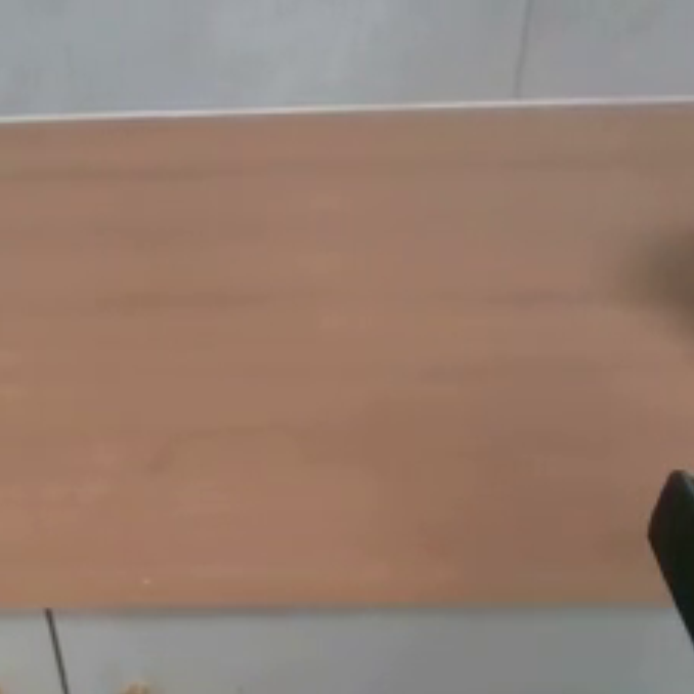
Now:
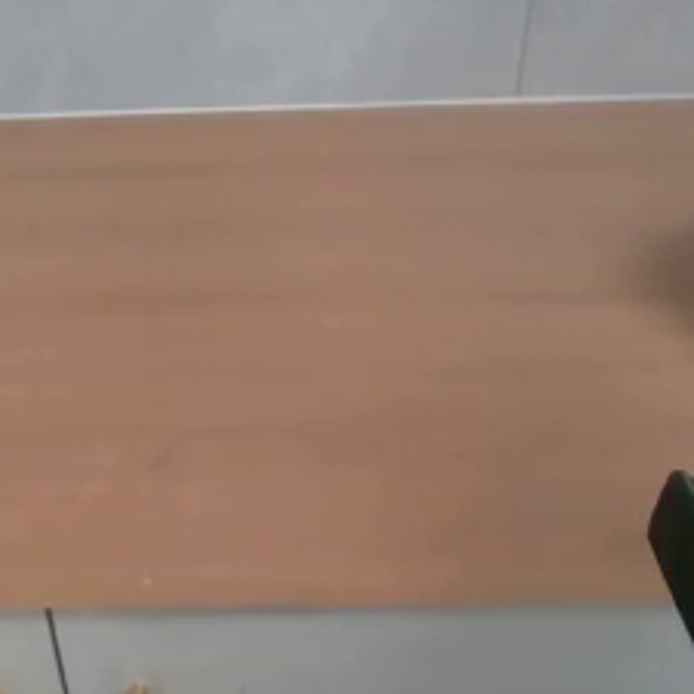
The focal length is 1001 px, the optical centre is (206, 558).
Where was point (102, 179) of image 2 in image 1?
[102, 181]
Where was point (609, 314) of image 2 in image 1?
[607, 316]
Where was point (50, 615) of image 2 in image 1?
[50, 616]
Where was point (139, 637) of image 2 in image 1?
[139, 637]
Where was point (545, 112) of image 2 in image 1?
[543, 114]
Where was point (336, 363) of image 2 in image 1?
[335, 365]
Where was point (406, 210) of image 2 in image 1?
[406, 212]
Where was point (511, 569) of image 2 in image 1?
[509, 569]
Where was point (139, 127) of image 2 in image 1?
[139, 129]
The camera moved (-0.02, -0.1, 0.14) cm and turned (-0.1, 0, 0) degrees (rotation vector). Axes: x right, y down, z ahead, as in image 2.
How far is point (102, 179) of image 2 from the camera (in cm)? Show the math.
In image 1: (102, 181)
Lens distortion: small
Without the rotation = (102, 181) rotated by (0.1, 0, 0) degrees = (102, 179)
Shift in x = 102 − 102 = 0 px, too small to triangulate
Depth by eye ≈ 80.0 cm
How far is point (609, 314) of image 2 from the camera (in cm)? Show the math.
In image 1: (607, 316)
Lens distortion: small
Without the rotation = (607, 316) rotated by (0.1, 0, 0) degrees = (607, 314)
Shift in x = 607 − 609 = -2 px, too small to triangulate
Depth by eye ≈ 61.2 cm
